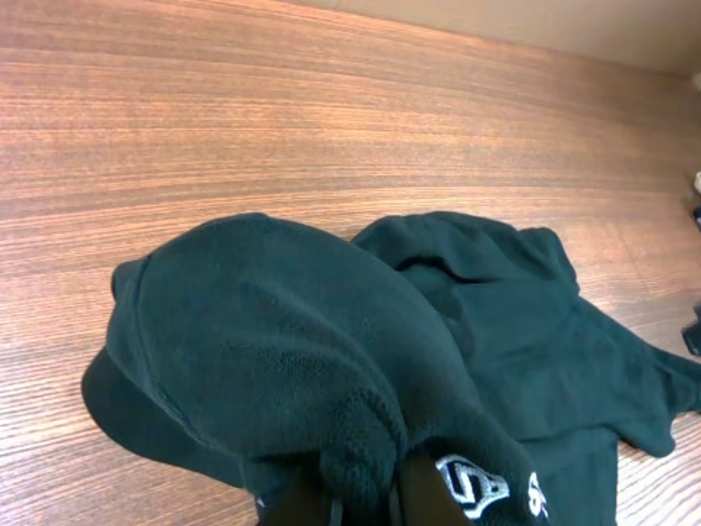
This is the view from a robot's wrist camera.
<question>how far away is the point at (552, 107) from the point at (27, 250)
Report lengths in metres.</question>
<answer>I'd say 0.590 m.</answer>
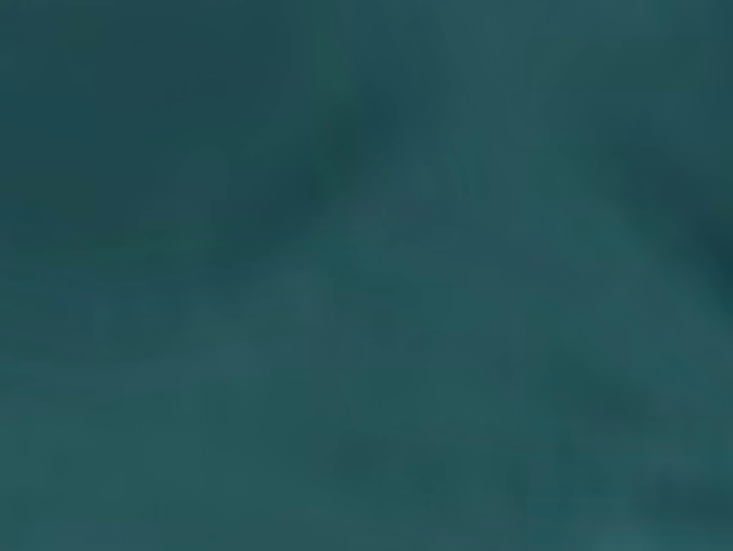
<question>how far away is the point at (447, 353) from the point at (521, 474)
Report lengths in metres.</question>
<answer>I'd say 0.031 m.</answer>
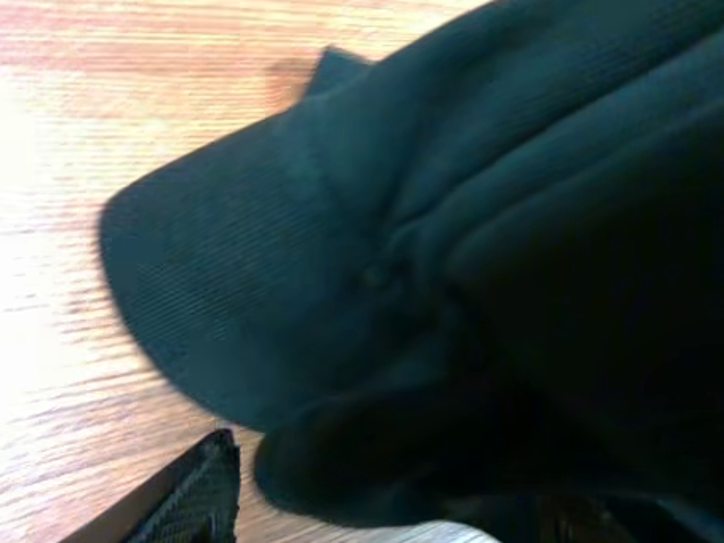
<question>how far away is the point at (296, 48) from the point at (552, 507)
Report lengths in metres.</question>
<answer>I'd say 0.180 m.</answer>
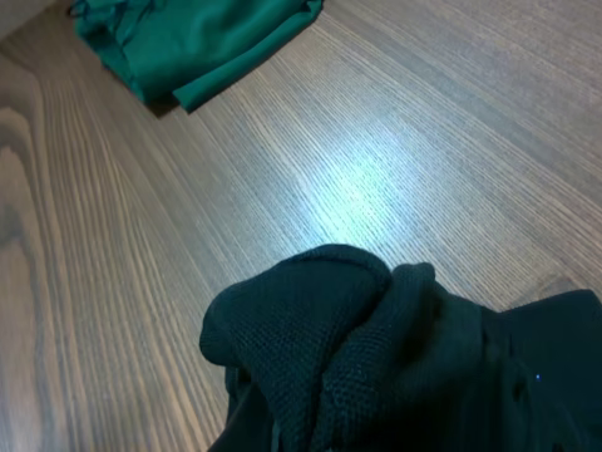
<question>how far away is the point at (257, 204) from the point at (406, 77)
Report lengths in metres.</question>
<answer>I'd say 0.155 m.</answer>
